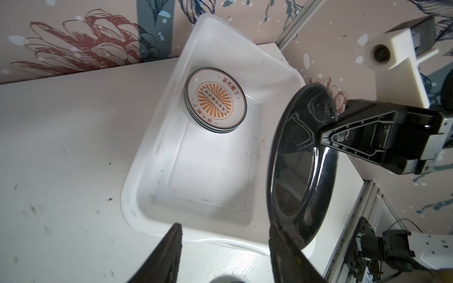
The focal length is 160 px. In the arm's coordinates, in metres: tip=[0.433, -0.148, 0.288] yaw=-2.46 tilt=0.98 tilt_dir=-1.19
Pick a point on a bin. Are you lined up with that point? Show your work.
Bin: pixel (132, 196)
Going straight down, the gripper lands at: (166, 224)
Gap right in the picture ≈ -0.060 m
Gap up in the picture ≈ 0.029 m
Picture right, in the arm's axes = (cos(yaw), sin(yaw)) = (cos(-2.46), sin(-2.46)) = (-0.777, -0.630)
Picture up, in the arm's axes = (-sin(yaw), cos(yaw)) = (0.630, -0.777)
Move = gap right · picture right + gap up · picture up = -0.060 · (-0.777, -0.630) + 0.029 · (0.630, -0.777) = (0.065, 0.015) m
New position = tip + move = (0.433, -0.148) + (0.065, 0.015) = (0.498, -0.133) m
Length of the move = √(0.065² + 0.015²) = 0.067 m
Lined up (within 0.02 m)? 0.067 ≥ 0.02, so no
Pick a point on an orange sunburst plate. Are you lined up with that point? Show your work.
Orange sunburst plate: pixel (214, 100)
Going straight down, the gripper lands at: (166, 224)
Gap right in the picture ≈ 0.078 m
Gap up in the picture ≈ 0.284 m
Picture right, in the arm's axes = (cos(yaw), sin(yaw)) = (cos(-2.46), sin(-2.46)) = (-0.777, -0.630)
Picture up, in the arm's axes = (-sin(yaw), cos(yaw)) = (0.630, -0.777)
Move = gap right · picture right + gap up · picture up = 0.078 · (-0.777, -0.630) + 0.284 · (0.630, -0.777) = (0.118, -0.270) m
New position = tip + move = (0.433, -0.148) + (0.118, -0.270) = (0.551, -0.418) m
Length of the move = √(0.118² + (-0.270)²) = 0.295 m
Lined up (within 0.02 m)? 0.295 ≥ 0.02, so no
